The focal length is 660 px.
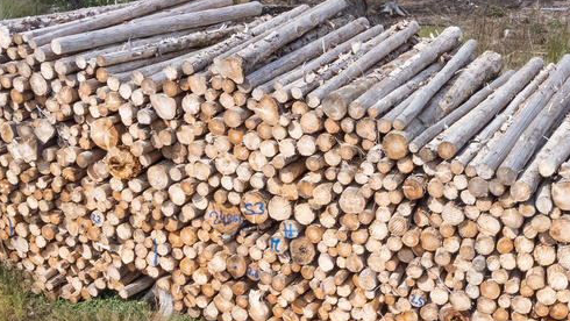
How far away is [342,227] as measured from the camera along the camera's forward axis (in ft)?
15.8

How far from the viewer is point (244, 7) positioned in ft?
23.5

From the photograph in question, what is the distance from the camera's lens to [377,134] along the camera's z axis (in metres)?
4.50

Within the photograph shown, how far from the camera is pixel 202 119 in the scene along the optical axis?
5.17 m

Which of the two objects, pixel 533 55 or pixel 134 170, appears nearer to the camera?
pixel 134 170

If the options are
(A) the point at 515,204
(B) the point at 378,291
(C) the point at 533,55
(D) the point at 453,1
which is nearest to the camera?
(A) the point at 515,204

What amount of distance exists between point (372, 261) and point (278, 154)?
1.03 m

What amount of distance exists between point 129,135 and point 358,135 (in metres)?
1.89

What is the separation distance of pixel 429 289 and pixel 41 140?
3435 mm

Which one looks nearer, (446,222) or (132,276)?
(446,222)

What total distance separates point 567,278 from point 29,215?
4.65m

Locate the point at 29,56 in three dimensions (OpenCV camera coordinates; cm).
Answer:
(-198, -82, 570)

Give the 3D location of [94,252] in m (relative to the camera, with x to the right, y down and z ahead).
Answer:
(-1.64, 0.82, 6.12)

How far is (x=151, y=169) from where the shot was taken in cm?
538

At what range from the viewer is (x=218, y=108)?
5092 millimetres

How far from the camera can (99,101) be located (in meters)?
5.50

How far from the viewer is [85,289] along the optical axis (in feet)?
20.6

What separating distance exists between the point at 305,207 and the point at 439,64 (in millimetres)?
2002

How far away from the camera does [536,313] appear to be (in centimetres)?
415

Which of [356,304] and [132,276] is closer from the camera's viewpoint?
[356,304]

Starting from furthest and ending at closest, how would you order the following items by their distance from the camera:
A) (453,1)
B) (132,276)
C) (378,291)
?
1. (453,1)
2. (132,276)
3. (378,291)

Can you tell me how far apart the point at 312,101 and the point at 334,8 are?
6.99 ft

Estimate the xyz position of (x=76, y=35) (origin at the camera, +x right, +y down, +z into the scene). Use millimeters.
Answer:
(-1671, -1015, 5828)
